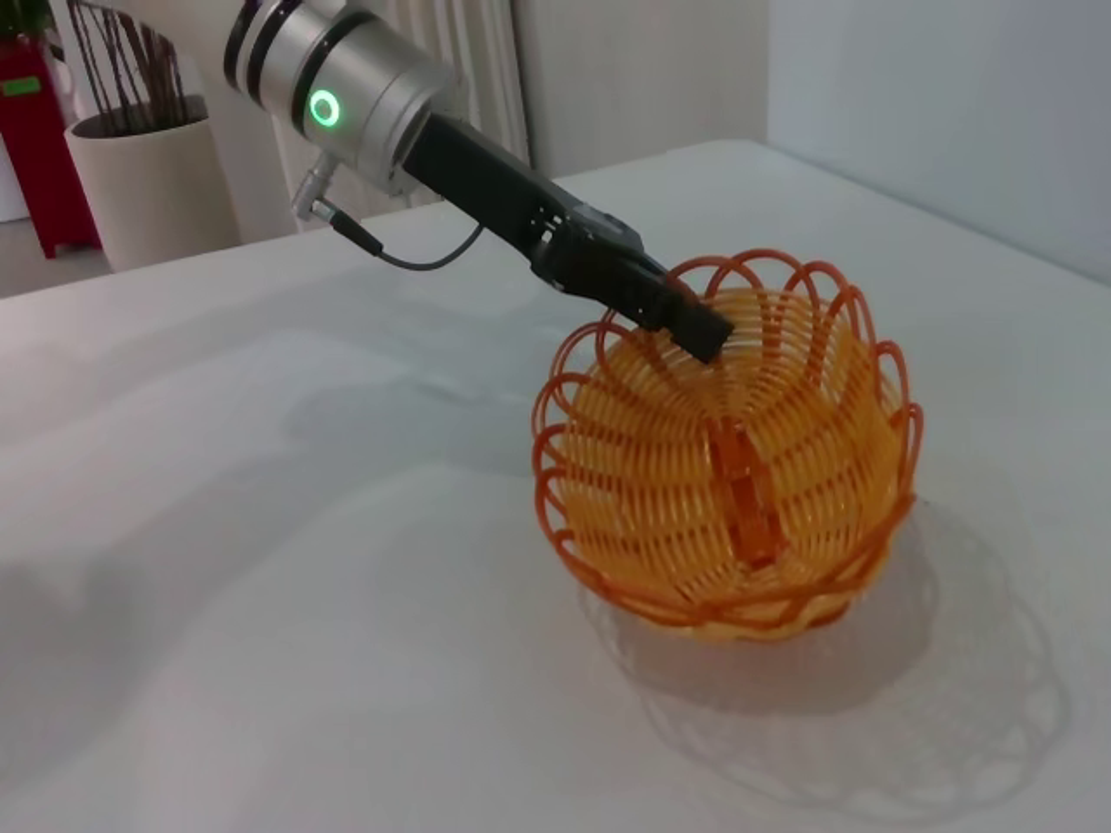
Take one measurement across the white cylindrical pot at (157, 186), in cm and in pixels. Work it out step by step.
Physical span: about 24.1 cm
Edges: (89, 203), (219, 165)
Span in pixels = sqrt((219 - 89)^2 + (203 - 165)^2) = 135 px
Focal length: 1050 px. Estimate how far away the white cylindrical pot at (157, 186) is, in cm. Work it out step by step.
Distance from the camera = focal length * physical span / span in pixels = 1050 * 24.1 / 135 = 187.4 cm
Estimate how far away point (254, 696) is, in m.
0.361
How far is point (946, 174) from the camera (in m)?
0.670
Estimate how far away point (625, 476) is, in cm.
38.5
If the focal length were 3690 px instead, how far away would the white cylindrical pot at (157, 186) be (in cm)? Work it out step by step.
Distance from the camera = focal length * physical span / span in pixels = 3690 * 24.1 / 135 = 658.7 cm
